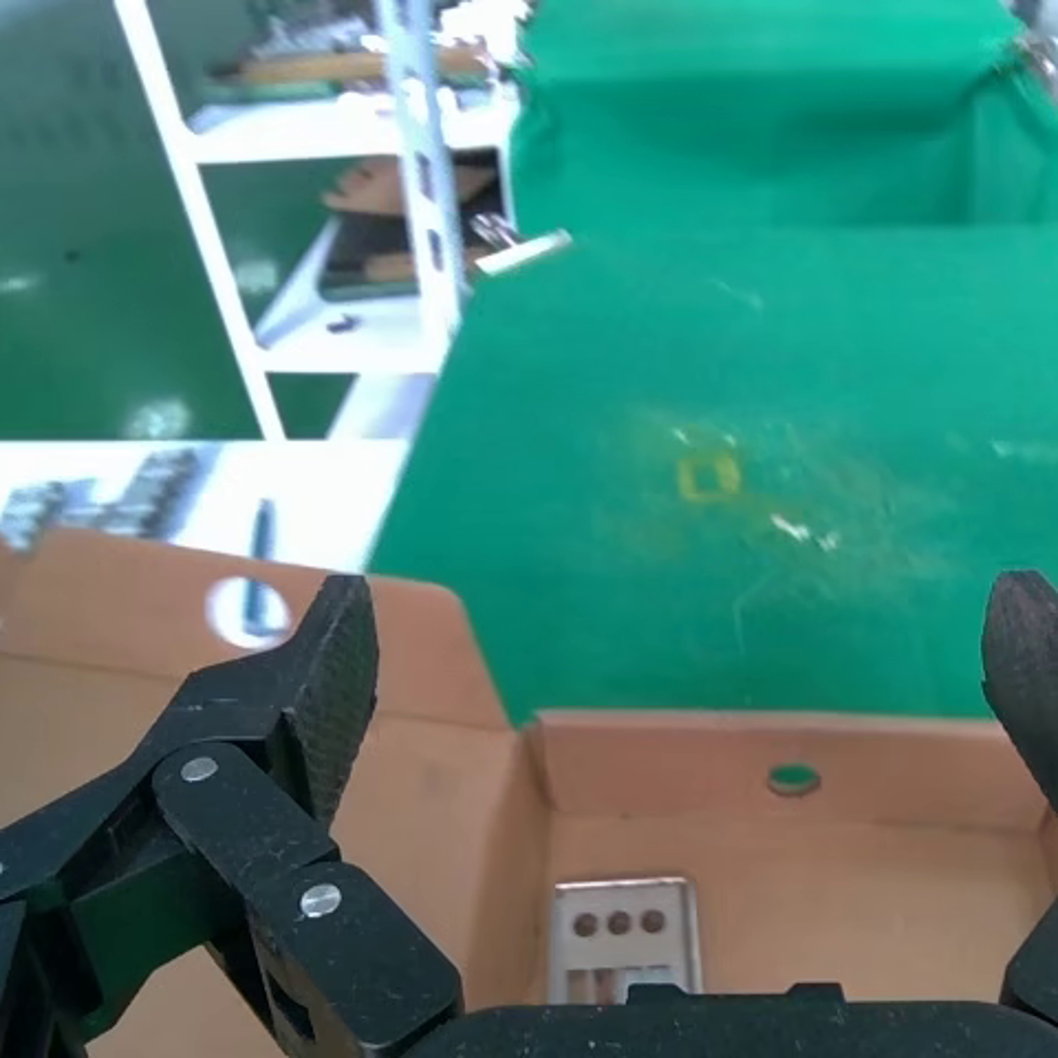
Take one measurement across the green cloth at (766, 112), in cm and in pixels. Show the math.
True span ≈ 58.5 cm
Edge pixels: (522, 118), (1053, 107)
Span in the image = sqrt((1053 - 522)^2 + (118 - 107)^2) = 531 px
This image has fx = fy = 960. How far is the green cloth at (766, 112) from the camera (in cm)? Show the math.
Depth = focal length * true span / span in the image = 960 * 58.5 / 531 = 105.8 cm
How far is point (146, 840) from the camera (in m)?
0.102
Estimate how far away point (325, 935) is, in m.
0.081
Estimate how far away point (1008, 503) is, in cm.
45.5
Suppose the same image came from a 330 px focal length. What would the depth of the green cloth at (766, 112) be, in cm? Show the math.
Depth = focal length * true span / span in the image = 330 * 58.5 / 531 = 36.4 cm
